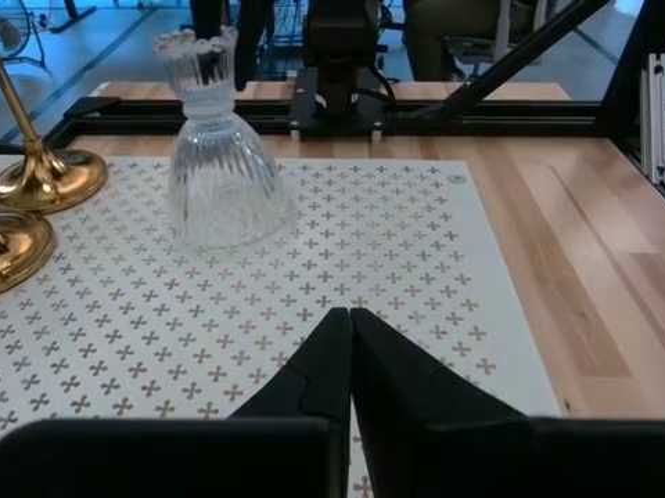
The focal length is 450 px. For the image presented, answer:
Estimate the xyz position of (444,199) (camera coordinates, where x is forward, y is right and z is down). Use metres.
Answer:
(0.275, 0.067, -0.030)

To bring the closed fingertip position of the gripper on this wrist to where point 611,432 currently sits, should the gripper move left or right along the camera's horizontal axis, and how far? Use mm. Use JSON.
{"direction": "right", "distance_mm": 17}

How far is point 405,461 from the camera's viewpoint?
0.064m

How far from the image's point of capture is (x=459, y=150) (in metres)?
0.616

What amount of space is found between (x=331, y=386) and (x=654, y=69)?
0.677 m

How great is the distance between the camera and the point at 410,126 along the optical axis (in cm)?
63.0

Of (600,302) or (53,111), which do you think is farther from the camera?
(53,111)

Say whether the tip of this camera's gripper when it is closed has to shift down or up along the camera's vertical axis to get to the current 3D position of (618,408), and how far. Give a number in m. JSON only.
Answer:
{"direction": "down", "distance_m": 0.095}

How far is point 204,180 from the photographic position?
0.736ft

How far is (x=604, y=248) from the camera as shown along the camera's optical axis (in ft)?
1.525

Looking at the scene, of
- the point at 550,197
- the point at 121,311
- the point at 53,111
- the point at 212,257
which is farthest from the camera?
the point at 53,111

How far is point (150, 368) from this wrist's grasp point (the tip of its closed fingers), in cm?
10.7

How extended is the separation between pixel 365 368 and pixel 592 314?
0.381m

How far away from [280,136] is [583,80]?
3.014 meters

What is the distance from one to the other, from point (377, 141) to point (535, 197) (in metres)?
0.214

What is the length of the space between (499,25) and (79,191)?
7.584 ft

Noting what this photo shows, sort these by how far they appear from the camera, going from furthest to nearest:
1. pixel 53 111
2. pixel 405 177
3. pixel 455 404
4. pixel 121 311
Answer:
pixel 53 111 → pixel 405 177 → pixel 121 311 → pixel 455 404

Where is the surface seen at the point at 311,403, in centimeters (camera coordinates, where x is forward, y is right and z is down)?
(6.1, -0.3, 2.1)

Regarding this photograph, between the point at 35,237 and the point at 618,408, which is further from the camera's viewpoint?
the point at 618,408

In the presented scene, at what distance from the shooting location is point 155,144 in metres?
0.615

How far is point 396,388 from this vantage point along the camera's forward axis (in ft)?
0.223

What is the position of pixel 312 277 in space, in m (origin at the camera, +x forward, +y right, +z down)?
(0.222, -0.010, 0.014)

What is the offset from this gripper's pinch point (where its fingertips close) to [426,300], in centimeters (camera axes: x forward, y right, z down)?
(10.4, 3.9, 0.4)

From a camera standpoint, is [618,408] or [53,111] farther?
[53,111]

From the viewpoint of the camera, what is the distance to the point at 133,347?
18.5 centimetres

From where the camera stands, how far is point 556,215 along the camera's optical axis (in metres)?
0.506
